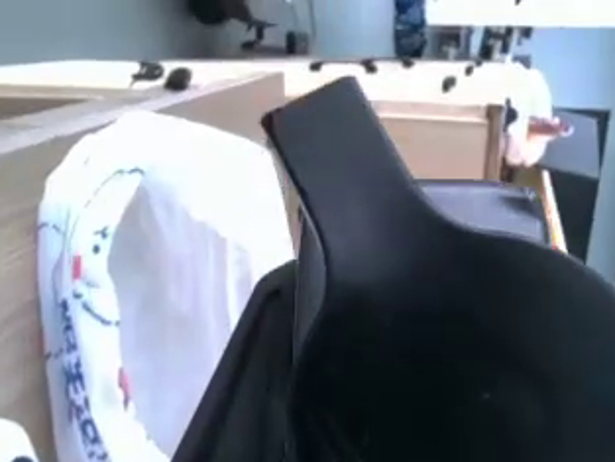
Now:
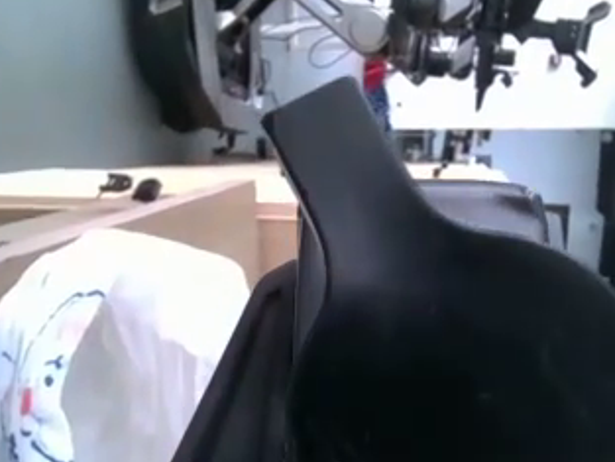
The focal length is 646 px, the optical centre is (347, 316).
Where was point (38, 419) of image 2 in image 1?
[87, 283]
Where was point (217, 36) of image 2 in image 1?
out of view
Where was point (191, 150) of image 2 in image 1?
[219, 41]
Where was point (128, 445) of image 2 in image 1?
[165, 321]
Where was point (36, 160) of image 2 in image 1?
[65, 51]
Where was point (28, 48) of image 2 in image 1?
out of view
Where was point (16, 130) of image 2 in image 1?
[44, 19]
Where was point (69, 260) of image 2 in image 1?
[110, 141]
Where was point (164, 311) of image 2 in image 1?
[197, 194]
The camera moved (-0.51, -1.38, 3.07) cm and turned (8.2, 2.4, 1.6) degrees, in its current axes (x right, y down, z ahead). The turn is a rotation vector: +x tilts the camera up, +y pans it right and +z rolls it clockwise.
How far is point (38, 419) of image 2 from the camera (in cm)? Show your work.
Same point in image 1: (87, 283)
Lens distortion: small
Corrected for the turn = (87, 283) rotated by (-8.2, -2.4, -1.6) degrees = (54, 384)
Parallax in y = 384 − 419 = -35 px
Pixels from centre = 384 − 316 = 68 px
Depth = (focal length × move down − pixels from centre × move ahead) ÷ parallax = (646 × (-1.38) − 68 × 3.07) ÷ (-35) = (-891.48 − 208.76) ÷ (-35) = -1100.24 ÷ (-35) = 31.4 cm
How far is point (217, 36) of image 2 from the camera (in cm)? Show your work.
Same point in image 1: out of view, so can't triangulate
Estimated depth ≈ 183.9 cm
